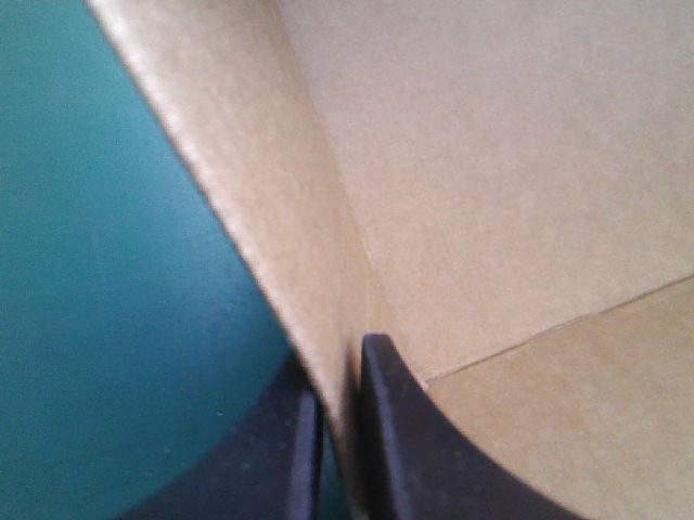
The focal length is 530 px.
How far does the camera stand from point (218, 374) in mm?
271

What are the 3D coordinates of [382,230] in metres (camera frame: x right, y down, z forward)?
(0.016, -0.001, 0.210)

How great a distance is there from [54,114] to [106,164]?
38 mm

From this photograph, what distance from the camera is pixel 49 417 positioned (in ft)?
0.844

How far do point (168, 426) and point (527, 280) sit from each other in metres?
0.183

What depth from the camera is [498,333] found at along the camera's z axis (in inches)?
8.73

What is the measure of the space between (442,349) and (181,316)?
0.438 feet

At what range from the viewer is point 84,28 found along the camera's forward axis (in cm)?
29.5

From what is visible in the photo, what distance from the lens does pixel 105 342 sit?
26.6 centimetres

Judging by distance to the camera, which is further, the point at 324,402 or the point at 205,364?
the point at 205,364

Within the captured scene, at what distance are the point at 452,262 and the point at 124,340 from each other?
0.547 ft

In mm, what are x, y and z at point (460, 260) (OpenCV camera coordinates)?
(47, 11, 215)

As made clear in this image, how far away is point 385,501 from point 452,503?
0.012 meters

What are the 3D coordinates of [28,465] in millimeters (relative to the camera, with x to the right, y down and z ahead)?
(-146, 109, 252)

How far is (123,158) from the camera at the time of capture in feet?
0.931

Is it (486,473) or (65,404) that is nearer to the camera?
(486,473)

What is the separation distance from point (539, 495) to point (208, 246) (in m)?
0.238

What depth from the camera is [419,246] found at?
0.213 meters

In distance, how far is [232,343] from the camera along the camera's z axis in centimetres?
27.4

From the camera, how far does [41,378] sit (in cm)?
26.0
